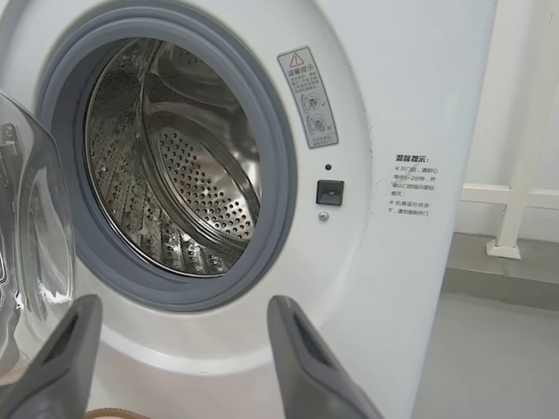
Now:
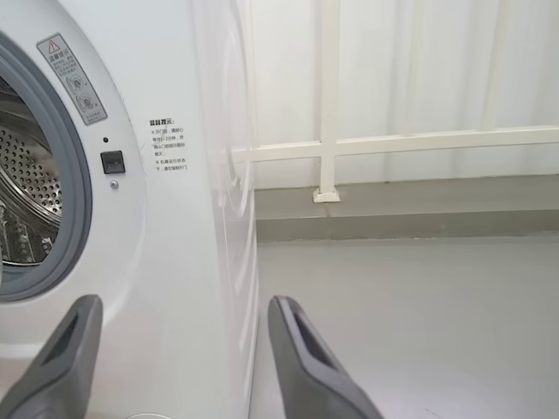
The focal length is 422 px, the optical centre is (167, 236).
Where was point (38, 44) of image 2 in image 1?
[280, 56]
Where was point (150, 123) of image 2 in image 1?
[396, 158]
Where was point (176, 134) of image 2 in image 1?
[427, 174]
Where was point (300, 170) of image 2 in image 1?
[474, 214]
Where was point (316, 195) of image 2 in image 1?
[491, 247]
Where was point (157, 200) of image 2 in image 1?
[379, 244]
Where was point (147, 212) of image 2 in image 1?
[361, 255]
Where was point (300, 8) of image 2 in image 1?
[511, 34]
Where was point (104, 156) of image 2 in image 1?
[320, 184]
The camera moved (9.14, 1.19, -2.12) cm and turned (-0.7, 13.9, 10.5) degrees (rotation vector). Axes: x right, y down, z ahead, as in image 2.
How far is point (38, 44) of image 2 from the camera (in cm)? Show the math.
Match in image 1: (280, 56)
Lens distortion: small
With the camera's turn undone = (280, 56) rotated by (0.7, -13.9, -10.5) degrees = (142, 46)
Shift in x = 142 - 38 = 104 px
Pixels from centre = 142 - 167 = -25 px
Depth = (focal length * move right - pixels from centre * move ahead) / shift = (422 * 9.14 - (-25) * (-2.12)) / 104 = (3857.08 - 53) / 104 = 3804.08 / 104 = 36.6 cm
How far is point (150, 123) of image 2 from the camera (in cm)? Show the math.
Match in image 1: (396, 158)
Lens distortion: small
With the camera's turn undone = (396, 158) rotated by (0.7, -13.9, -10.5) degrees = (261, 132)
Shift in x = 261 - 150 = 111 px
Pixels from centre = 261 - 167 = 94 px
Depth = (focal length * move right - pixels from centre * move ahead) / shift = (422 * 9.14 - 94 * (-2.12)) / 111 = (3857.08 - (-199.28)) / 111 = 4056.36 / 111 = 36.5 cm
